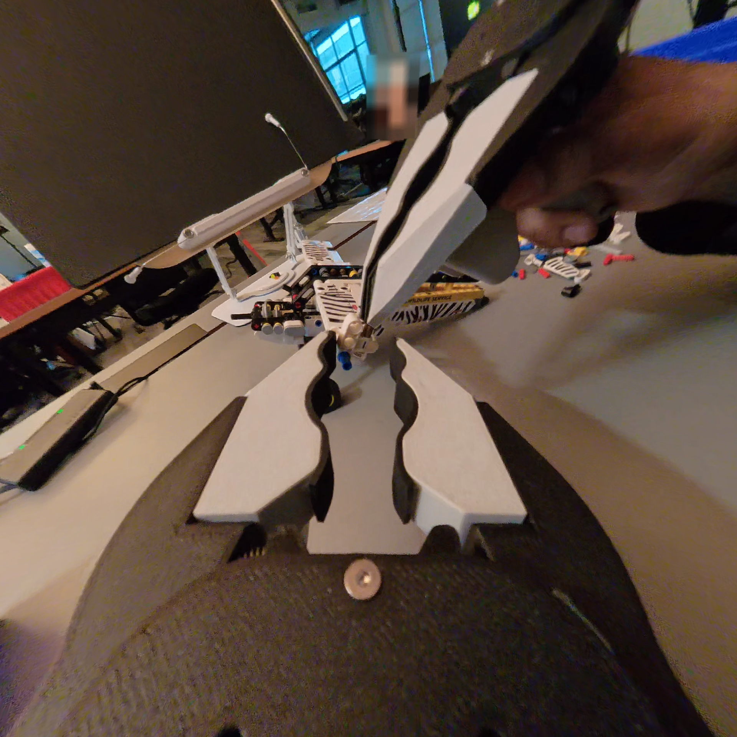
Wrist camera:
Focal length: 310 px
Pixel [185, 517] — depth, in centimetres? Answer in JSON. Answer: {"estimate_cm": 6.3}
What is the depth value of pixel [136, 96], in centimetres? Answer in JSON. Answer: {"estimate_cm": 37.5}
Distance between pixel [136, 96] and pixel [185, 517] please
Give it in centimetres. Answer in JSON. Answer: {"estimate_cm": 53.5}
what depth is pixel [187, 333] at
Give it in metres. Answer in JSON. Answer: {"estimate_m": 0.552}
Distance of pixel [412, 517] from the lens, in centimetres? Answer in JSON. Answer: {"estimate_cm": 7.6}
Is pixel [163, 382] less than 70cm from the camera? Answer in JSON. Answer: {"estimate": true}
